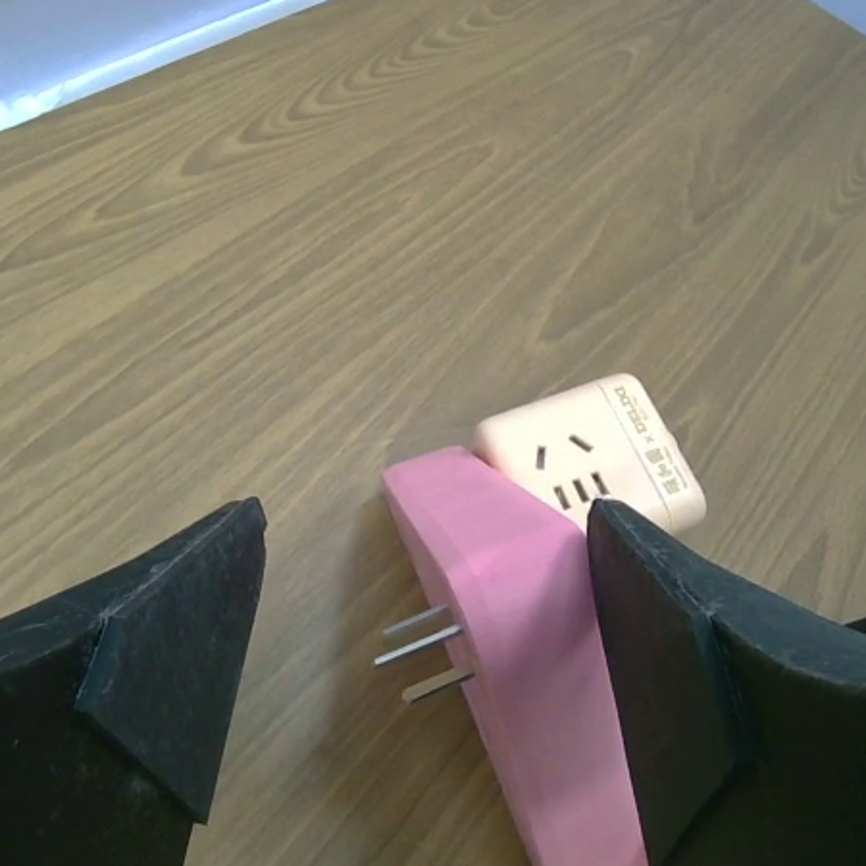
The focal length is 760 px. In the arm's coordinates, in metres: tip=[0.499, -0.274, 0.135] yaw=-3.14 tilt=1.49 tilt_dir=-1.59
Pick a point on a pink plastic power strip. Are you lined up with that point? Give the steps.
Pink plastic power strip: at (497, 557)
Going straight down, the gripper lands at: (365, 678)
Offset right in the picture ≈ 0.017 m
Offset up in the picture ≈ -0.003 m
Picture right, in the arm's axes = (cos(yaw), sin(yaw)) = (cos(-3.14), sin(-3.14)) = (-1.000, -0.002)
Picture up, in the arm's axes = (-sin(yaw), cos(yaw)) = (0.002, -1.000)
Move = offset right × picture right + offset up × picture up = 0.017 × (-1.000, -0.002) + (-0.003) × (0.002, -1.000) = (-0.017, 0.003) m
New position = tip + move = (0.499, -0.274) + (-0.017, 0.003) = (0.482, -0.271) m
Distance to move = √((-0.017)² + 0.003²) = 0.017 m
Lined up (within 0.02 m)? 0.017 < 0.02, so yes
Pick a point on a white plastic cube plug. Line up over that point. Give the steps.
White plastic cube plug: at (591, 441)
Going straight down, the gripper lands at: (365, 678)
Offset right in the picture ≈ 0.061 m
Offset up in the picture ≈ 0.059 m
Picture right, in the arm's axes = (cos(yaw), sin(yaw)) = (cos(-3.14), sin(-3.14)) = (-1.000, -0.002)
Picture up, in the arm's axes = (-sin(yaw), cos(yaw)) = (0.002, -1.000)
Move = offset right × picture right + offset up × picture up = 0.061 × (-1.000, -0.002) + 0.059 × (0.002, -1.000) = (-0.061, -0.059) m
New position = tip + move = (0.499, -0.274) + (-0.061, -0.059) = (0.438, -0.333) m
Distance to move = √((-0.061)² + (-0.059)²) = 0.085 m
Lined up before the move (within 0.02 m)? 0.085 ≥ 0.02, so no
